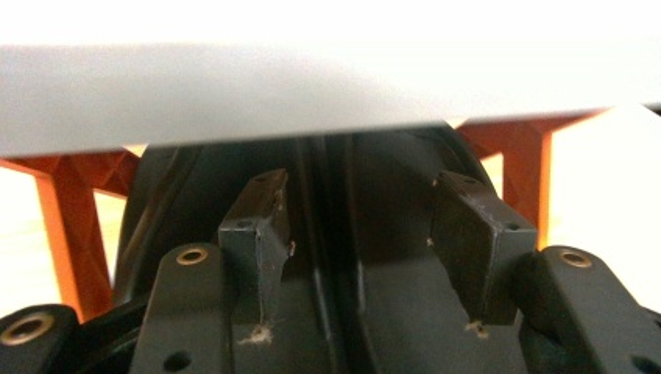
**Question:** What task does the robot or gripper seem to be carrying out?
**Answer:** The photo doesn't make the task clear, as no object is plainly being handled.

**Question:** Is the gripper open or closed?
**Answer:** The gripper is open, with its two fingers apart.

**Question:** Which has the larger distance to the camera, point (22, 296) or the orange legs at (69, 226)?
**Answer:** point (22, 296)

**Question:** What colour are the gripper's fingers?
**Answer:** The gripper's fingers are black.

